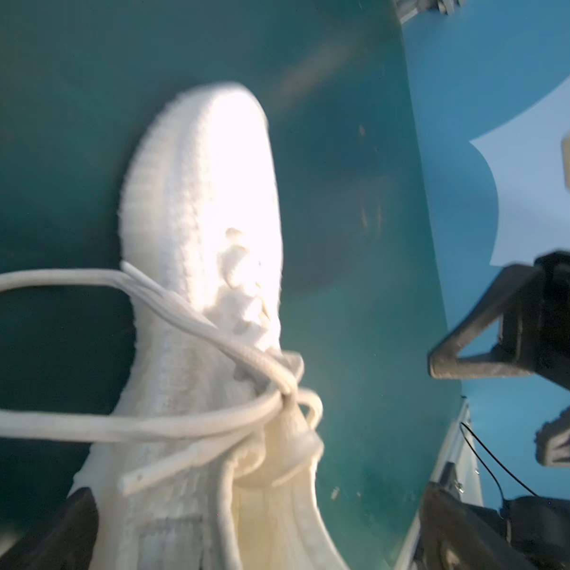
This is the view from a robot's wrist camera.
The side of the gripper that the shoe is on is the left.
The distance between the lens and the shoe is 9.5cm.
In the tool frame, the up-or-down offset from the tool line to the shoe is 0.4cm up.
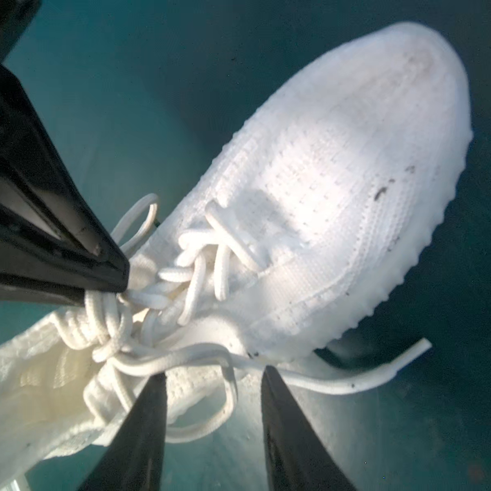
The side of the gripper that the shoe is on is the right.
The distance between the lens and the shoe is 11.1cm.
In the tool frame, the up-or-down offset from the tool line to the shoe is 3.8cm up.
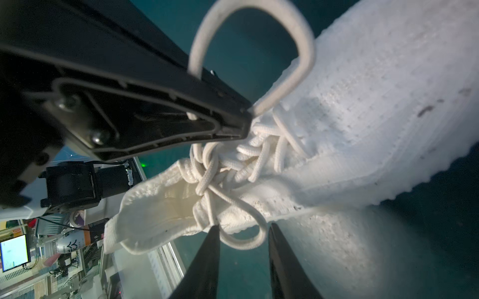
The side of the gripper that the shoe is on is the right.
The distance between the lens and the shoe is 7.9cm.
In the tool frame, the up-or-down offset from the tool line to the shoe is 5.8cm up.
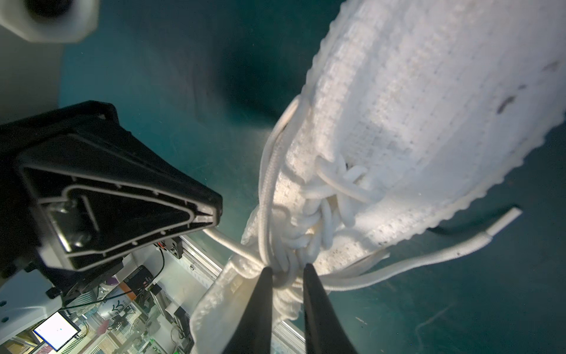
The side of the gripper that the shoe is on is the right.
The distance between the lens and the shoe is 7.1cm.
In the tool frame, the up-or-down offset from the tool line to the shoe is 7.3cm up.
